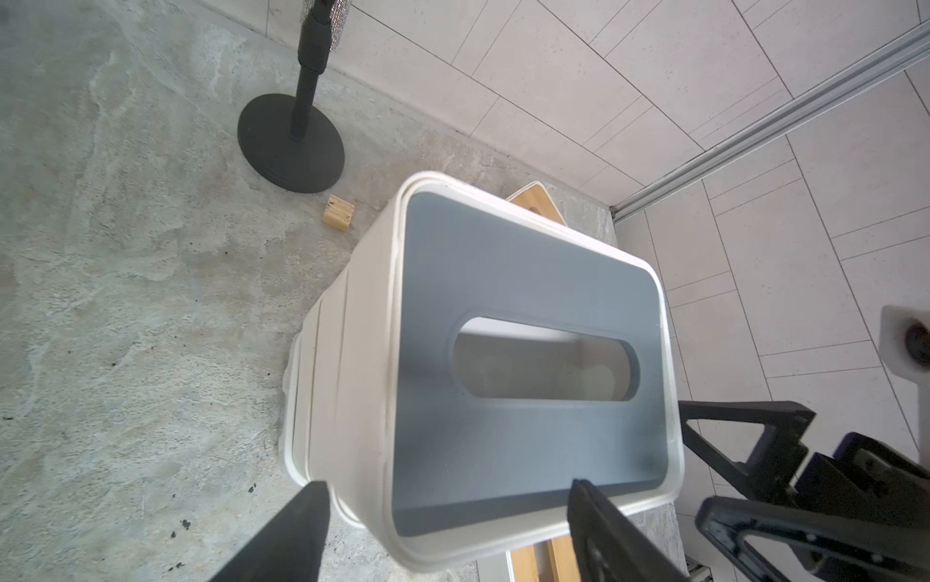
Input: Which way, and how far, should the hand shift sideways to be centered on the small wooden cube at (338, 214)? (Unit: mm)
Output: Roughly 131 millimetres to the left for the small wooden cube at (338, 214).
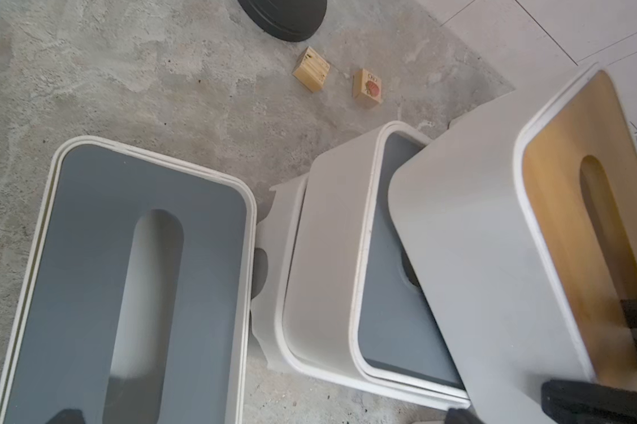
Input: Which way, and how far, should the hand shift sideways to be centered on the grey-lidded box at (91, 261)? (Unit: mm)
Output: Roughly 92 millimetres to the left for the grey-lidded box at (91, 261).
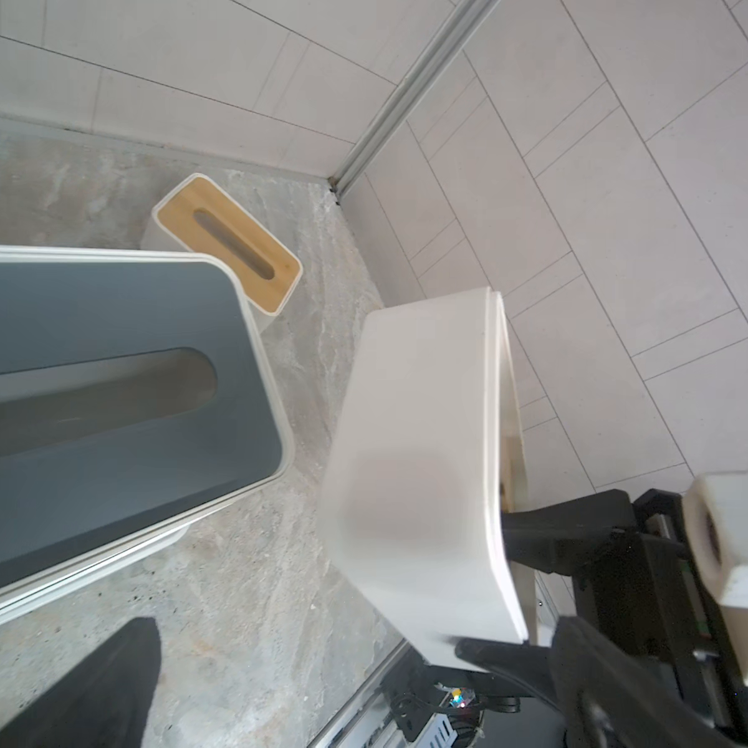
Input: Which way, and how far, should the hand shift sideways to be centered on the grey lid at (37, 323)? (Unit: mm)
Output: Roughly 131 millimetres to the left for the grey lid at (37, 323).
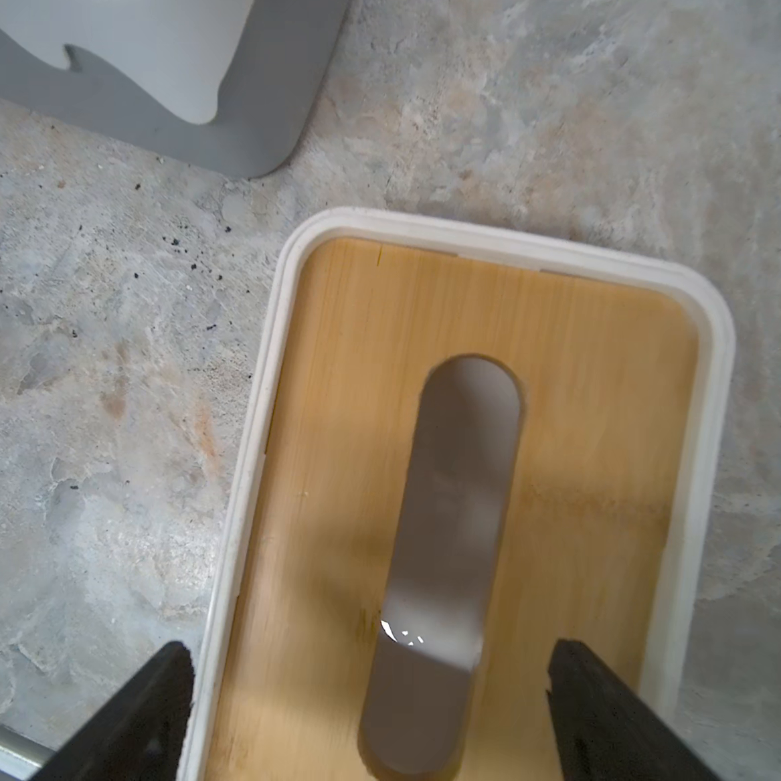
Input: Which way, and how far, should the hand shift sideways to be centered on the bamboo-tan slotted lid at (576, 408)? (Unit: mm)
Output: Roughly 57 millimetres to the right for the bamboo-tan slotted lid at (576, 408).
